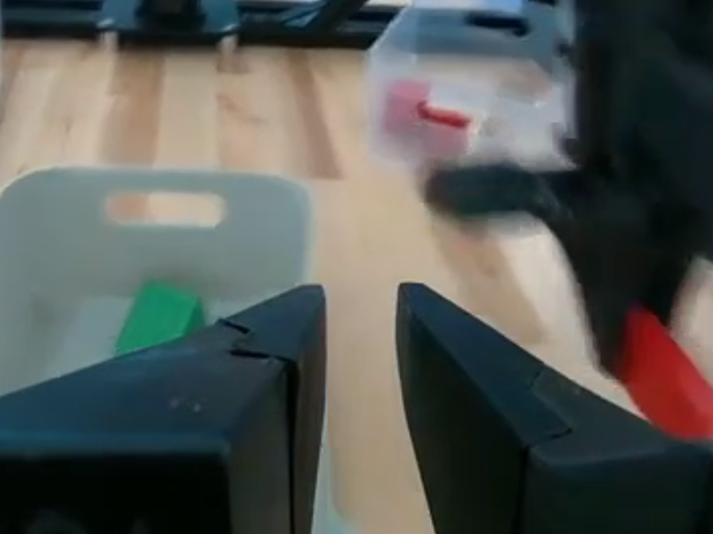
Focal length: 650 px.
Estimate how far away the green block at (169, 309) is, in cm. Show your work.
Actual size ≈ 3.6 cm
Edges: (125, 321), (201, 301)
Size in pixels = √((201 − 125)² + (321 − 301)²) = 79 px
Depth = focal length × actual size ÷ size in pixels = 650 × 3.6 ÷ 79 = 29.6 cm
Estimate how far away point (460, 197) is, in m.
0.275
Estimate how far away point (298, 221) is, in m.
0.307
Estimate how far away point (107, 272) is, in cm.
33.4
